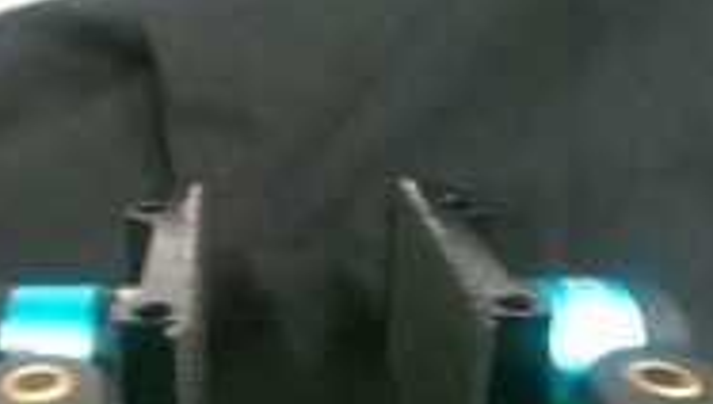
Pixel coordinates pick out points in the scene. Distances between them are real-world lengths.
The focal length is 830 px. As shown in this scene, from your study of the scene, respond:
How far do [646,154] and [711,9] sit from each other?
0.03 meters

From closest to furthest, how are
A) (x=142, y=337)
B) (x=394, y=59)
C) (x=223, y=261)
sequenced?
1. (x=142, y=337)
2. (x=223, y=261)
3. (x=394, y=59)

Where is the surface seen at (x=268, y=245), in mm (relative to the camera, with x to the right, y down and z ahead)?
(-12, 6, 110)

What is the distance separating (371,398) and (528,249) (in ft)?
0.10

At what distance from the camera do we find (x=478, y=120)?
0.437 ft

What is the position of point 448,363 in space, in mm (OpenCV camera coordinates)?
(9, 17, 87)

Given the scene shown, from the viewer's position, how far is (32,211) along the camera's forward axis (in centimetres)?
11.4

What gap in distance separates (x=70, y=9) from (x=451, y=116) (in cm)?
6.2

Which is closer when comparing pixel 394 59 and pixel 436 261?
pixel 436 261

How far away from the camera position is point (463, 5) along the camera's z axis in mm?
148

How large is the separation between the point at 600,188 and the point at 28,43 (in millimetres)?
90

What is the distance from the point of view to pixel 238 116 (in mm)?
121

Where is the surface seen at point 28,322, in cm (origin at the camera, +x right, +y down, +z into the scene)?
(-3.2, 1.2, 7.7)

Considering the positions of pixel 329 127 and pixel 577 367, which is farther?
pixel 329 127

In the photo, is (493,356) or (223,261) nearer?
(493,356)

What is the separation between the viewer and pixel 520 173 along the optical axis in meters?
0.12

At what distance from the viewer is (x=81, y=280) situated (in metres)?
0.11

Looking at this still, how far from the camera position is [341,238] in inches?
4.41

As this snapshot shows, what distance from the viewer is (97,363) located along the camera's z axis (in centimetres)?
7.6

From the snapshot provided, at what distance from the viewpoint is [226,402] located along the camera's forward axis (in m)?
0.10

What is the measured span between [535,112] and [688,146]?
2.3 centimetres

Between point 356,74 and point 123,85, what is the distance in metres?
0.04

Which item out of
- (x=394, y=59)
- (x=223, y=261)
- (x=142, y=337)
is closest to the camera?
(x=142, y=337)
